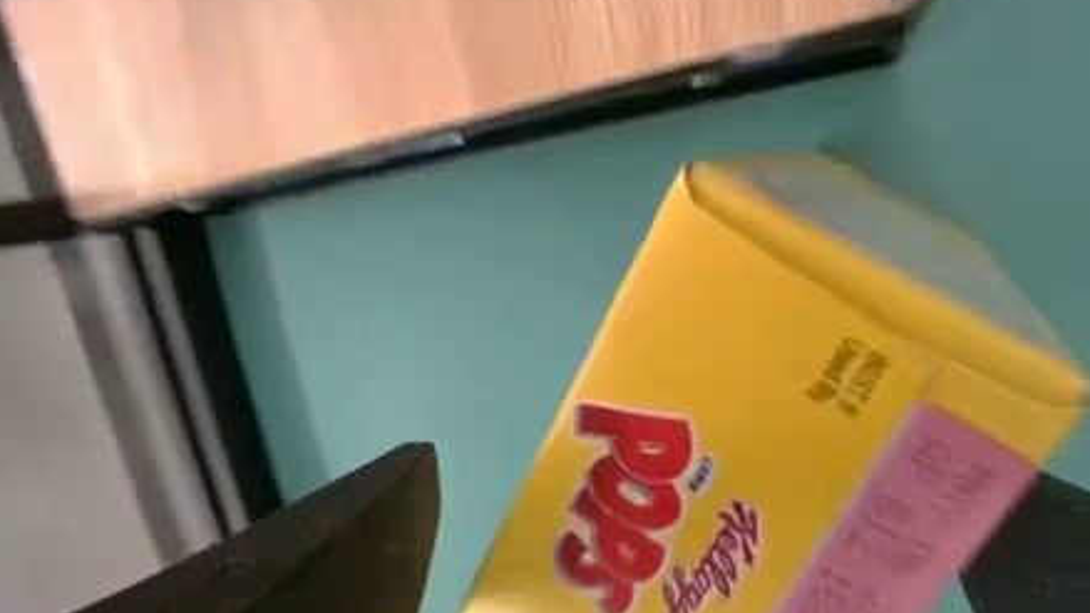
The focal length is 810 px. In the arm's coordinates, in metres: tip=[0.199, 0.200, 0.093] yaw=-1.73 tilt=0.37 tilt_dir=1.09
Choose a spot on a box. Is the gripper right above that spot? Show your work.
Box: pixel (808, 537)
Going straight down, the gripper lands at: (694, 479)
Offset right in the picture ≈ 0.018 m
Offset up in the picture ≈ 0.006 m (as if seen from straight overhead; perspective puts the point's pixel below the landing spot)
Picture right, in the arm's axes = (cos(yaw), sin(yaw)) = (cos(-1.73), sin(-1.73)) = (-0.159, -0.987)
Picture up, in the arm's axes = (-sin(yaw), cos(yaw)) = (0.987, -0.159)
Move = offset right × picture right + offset up × picture up = 0.018 × (-0.159, -0.987) + 0.006 × (0.987, -0.159) = (0.003, -0.019) m
Goal = tip + move = (0.199, 0.200) + (0.003, -0.019) = (0.202, 0.181) m
Length of the move = √(0.003² + (-0.019)²) = 0.019 m
Lined up (within 0.02 m)? 0.019 < 0.02, so yes
